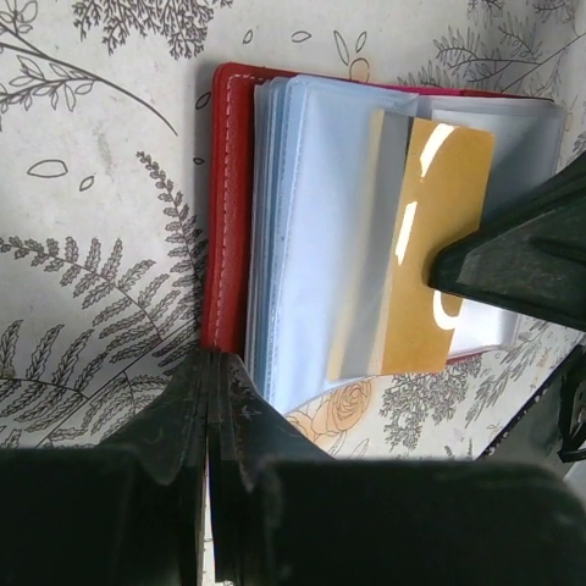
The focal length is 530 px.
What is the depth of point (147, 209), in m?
0.130
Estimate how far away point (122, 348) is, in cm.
13.6
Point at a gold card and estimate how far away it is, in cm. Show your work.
Pixel: (449, 149)
Opposite edges: (409, 371), (455, 127)
Size in pixels = √((455 − 409)² + (371 − 127)²) = 248 px
Real size ≈ 8.4 cm
Depth = focal length × real size ÷ size in pixels = 530 × 8.4 ÷ 248 = 18.0 cm
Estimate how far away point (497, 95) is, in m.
0.196
